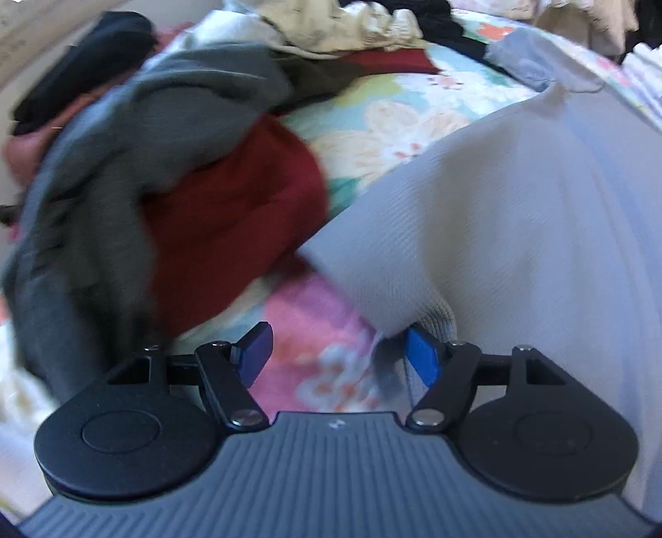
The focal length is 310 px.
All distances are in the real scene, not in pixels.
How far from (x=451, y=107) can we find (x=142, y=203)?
294 mm

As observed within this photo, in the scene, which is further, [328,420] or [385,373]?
[385,373]

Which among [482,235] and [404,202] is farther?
[482,235]

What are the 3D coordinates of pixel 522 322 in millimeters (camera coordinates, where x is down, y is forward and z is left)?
(36, 149, -106)

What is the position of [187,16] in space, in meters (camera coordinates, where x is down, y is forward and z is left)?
(-0.759, 0.669, 0.464)

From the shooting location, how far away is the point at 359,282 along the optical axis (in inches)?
5.74

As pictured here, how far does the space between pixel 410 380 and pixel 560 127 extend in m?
0.311

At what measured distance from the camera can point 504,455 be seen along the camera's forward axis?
0.045 meters

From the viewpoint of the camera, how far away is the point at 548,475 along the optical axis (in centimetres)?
3.6

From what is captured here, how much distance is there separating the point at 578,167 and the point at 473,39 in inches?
13.25

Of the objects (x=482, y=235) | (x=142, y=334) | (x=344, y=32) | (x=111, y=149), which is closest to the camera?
(x=111, y=149)

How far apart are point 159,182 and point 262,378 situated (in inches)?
4.96

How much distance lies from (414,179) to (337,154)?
9.9 centimetres

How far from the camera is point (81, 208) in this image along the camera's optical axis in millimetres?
128

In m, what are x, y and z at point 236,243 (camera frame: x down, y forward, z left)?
(-0.009, 0.176, 0.058)

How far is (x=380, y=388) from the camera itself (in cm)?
15.2

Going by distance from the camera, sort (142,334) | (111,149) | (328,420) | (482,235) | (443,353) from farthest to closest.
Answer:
(482,235)
(142,334)
(111,149)
(443,353)
(328,420)

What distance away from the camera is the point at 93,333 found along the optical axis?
12.9 cm

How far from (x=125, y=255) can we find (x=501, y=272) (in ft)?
0.714

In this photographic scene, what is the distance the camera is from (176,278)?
6.65 inches

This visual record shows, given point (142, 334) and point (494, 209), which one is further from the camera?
point (494, 209)

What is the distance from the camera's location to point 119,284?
14.0cm

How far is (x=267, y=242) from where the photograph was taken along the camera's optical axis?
0.590 ft
